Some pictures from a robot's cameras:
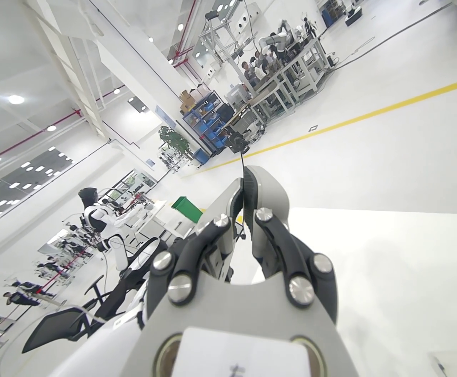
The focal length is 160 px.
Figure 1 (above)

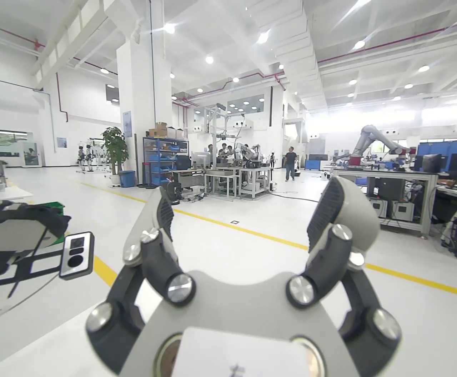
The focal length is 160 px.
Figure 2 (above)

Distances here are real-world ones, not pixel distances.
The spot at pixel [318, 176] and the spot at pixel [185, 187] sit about 655 centimetres from each other.
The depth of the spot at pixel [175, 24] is 570 centimetres.
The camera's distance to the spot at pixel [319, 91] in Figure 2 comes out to 774 centimetres.
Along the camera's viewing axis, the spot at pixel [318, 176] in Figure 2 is 809 centimetres out.
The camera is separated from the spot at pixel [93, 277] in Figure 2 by 144 centimetres.
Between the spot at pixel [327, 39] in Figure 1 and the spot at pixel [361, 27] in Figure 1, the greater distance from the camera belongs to the spot at pixel [327, 39] in Figure 1.
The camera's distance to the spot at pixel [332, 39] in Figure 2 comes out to 648 centimetres.
